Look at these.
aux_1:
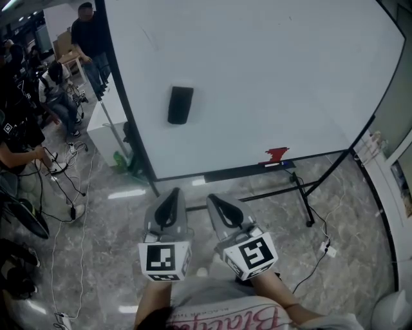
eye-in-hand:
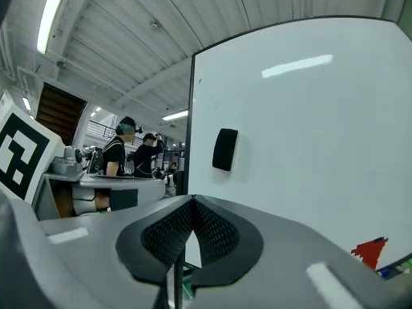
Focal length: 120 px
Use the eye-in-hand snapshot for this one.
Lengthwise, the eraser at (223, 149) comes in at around 11.0 centimetres.
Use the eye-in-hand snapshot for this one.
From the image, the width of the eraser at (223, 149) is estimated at 5.2 centimetres.
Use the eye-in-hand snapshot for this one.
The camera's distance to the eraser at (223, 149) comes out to 31.0 centimetres.
